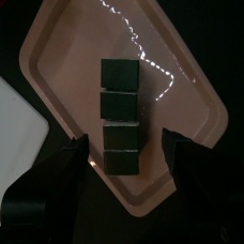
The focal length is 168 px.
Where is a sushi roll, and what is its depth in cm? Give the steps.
Pixel: (119, 117)
Edges: (101, 106), (136, 106)
Apparent size = 136 − 101 = 35 px
Real size ≈ 3.4 cm
Distance from the camera = focal length × real size ÷ apparent size = 168 × 3.4 ÷ 35 = 16.3 cm
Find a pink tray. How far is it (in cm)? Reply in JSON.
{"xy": [76, 48], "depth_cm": 19.3}
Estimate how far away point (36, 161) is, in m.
0.222
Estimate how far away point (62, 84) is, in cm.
20.1
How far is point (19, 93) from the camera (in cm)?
20.8
